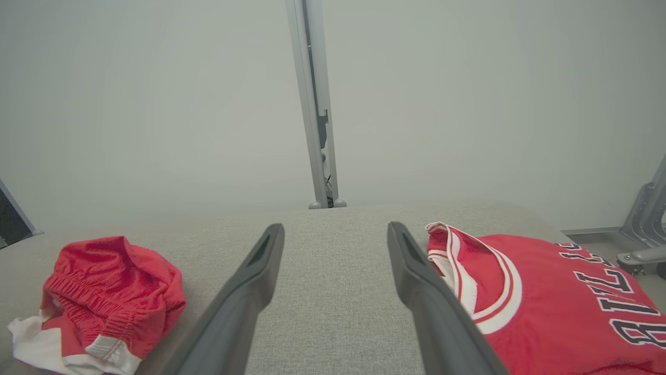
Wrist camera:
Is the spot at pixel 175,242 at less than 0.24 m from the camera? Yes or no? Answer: no
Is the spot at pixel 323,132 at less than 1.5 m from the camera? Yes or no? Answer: yes
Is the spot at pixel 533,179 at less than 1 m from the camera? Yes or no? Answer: yes
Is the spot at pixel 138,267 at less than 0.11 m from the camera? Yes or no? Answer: no
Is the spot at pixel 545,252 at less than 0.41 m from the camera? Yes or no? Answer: yes
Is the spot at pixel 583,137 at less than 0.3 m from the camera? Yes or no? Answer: no
